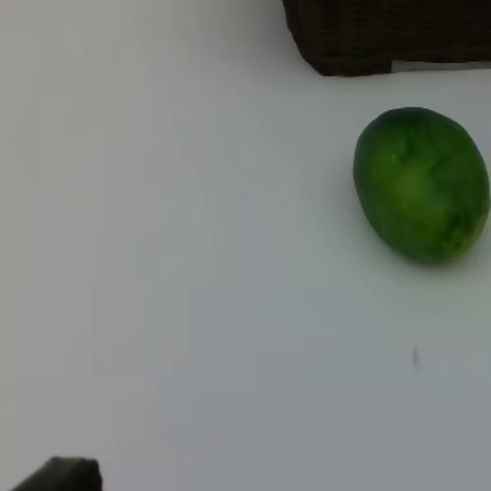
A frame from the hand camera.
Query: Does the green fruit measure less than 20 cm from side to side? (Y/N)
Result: Y
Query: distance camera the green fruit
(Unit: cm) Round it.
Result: 42 cm
